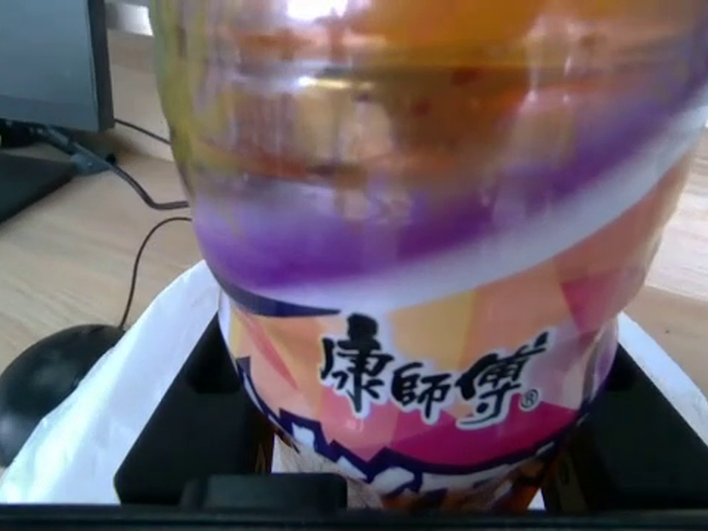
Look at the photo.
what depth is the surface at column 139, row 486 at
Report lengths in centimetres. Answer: Roughly 6.8 cm.
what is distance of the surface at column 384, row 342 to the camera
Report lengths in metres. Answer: Depth: 0.062 m.
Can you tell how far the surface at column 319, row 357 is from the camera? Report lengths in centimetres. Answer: Close to 6.7 cm.
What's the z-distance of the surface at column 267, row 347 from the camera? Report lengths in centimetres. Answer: Somewhere near 7.2 cm.
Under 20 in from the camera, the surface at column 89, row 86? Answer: yes
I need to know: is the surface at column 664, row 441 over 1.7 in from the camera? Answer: yes
